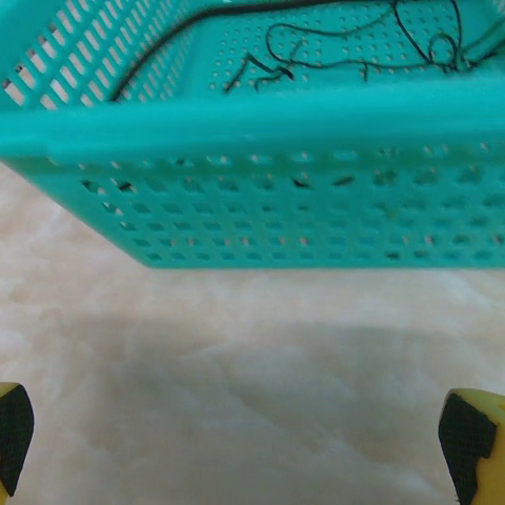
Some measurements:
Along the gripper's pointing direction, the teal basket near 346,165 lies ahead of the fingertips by 3.4 centimeters.
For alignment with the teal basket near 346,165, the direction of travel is right.
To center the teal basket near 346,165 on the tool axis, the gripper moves 2.8 centimeters to the right and 4.7 centimeters up.
